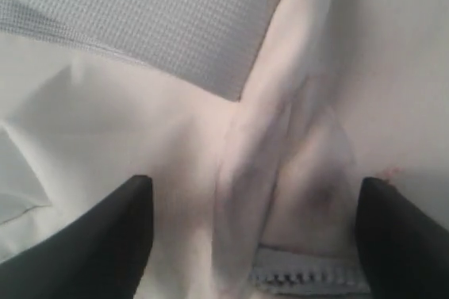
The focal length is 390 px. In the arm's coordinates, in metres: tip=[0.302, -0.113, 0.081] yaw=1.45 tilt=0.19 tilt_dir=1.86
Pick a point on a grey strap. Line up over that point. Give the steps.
Grey strap: at (134, 10)
Where the gripper would land: (257, 200)
Offset right in the picture ~ -0.033 m
Offset up in the picture ~ 0.056 m
Picture right, in the arm's axes = (cos(yaw), sin(yaw)) = (cos(1.45), sin(1.45)) = (0.121, 0.993)
Picture up, in the arm's axes = (-sin(yaw), cos(yaw)) = (-0.993, 0.121)
Move = offset right * picture right + offset up * picture up = -0.033 * (0.121, 0.993) + 0.056 * (-0.993, 0.121) = (-0.060, -0.026) m
Target = tip + move = (0.302, -0.113) + (-0.060, -0.026) = (0.242, -0.139) m
Length of the move = sqrt((-0.060)**2 + (-0.026)**2) = 0.065 m
Lined up before moving (within 0.02 m)? 0.065 >= 0.02, so no
